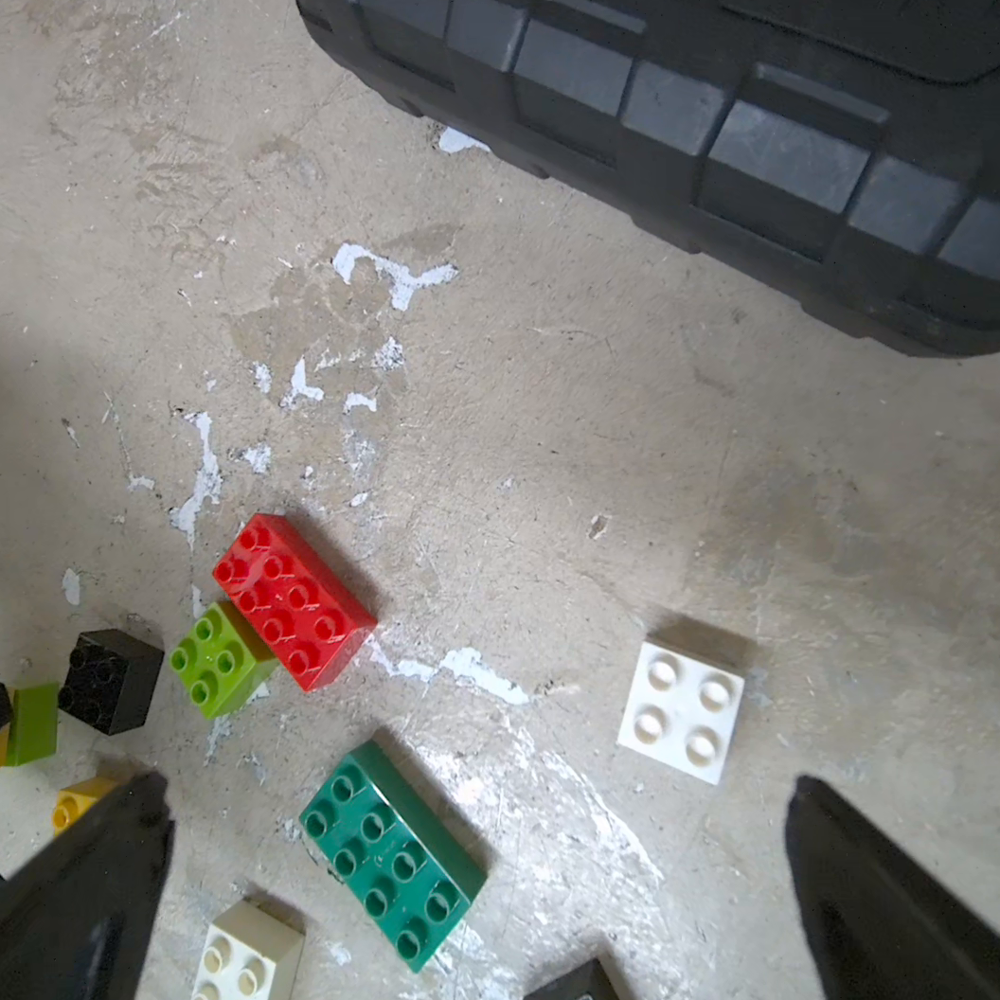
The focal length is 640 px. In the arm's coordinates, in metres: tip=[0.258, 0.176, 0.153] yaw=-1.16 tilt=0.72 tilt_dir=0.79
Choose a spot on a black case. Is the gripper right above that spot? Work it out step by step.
Black case: pixel (856, 82)
Where the gripper would land: (592, 686)
Gap right in the image ≈ 0.080 m
Gap up in the image ≈ 0.146 m
Image right, in the arm's axes = (cos(yaw), sin(yaw)) = (cos(-1.16), sin(-1.16)) = (0.399, -0.917)
Image up, in the arm's axes = (-sin(yaw), cos(yaw)) = (0.917, 0.399)
Move = gap right × image right + gap up × image up = 0.080 × (0.399, -0.917) + 0.146 × (0.917, 0.399) = (0.166, -0.015) m
Goal = tip + move = (0.258, 0.176) + (0.166, -0.015) = (0.424, 0.161) m
Length of the move = √(0.166² + (-0.015)²) = 0.167 m
Lined up (within 0.02 m)? 0.167 ≥ 0.02, so no
